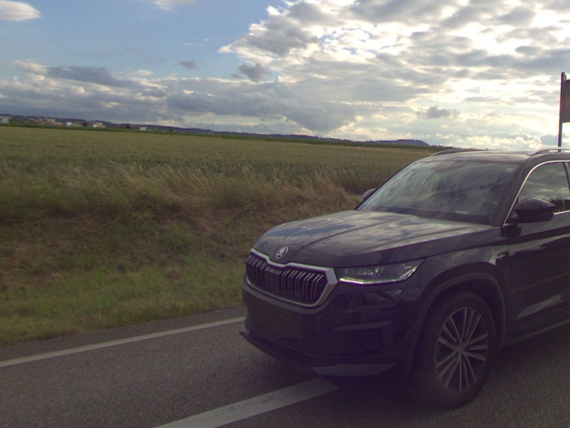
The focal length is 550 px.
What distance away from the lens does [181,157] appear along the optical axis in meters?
18.4

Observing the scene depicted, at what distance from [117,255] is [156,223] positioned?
43.8 inches

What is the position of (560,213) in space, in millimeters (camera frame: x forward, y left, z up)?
(3987, -2133, -3)

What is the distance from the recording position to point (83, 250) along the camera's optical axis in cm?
907

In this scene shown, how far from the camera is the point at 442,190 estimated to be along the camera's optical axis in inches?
212

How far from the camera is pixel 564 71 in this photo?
1199 cm

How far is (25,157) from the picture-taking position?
15112 mm

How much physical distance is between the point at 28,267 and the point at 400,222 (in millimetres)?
6409

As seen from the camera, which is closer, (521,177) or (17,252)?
(521,177)

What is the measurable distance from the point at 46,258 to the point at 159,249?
5.36 feet

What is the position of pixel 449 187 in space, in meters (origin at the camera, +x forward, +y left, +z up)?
(5.35, -1.67, 0.26)

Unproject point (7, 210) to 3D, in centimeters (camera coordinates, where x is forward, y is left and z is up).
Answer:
(920, 421, 8)

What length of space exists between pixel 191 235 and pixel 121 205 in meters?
1.27

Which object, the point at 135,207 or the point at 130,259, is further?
the point at 135,207

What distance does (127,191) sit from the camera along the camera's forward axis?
406 inches

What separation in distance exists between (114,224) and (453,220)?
287 inches

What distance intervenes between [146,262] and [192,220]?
153 centimetres

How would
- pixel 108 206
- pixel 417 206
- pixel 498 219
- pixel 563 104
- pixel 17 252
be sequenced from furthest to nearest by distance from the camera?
pixel 563 104, pixel 108 206, pixel 17 252, pixel 417 206, pixel 498 219

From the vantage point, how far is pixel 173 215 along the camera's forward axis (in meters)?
10.5

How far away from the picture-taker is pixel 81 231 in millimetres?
9427

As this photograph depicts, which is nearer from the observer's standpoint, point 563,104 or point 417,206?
point 417,206

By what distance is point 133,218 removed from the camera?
9944mm

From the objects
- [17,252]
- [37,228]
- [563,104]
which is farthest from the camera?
[563,104]
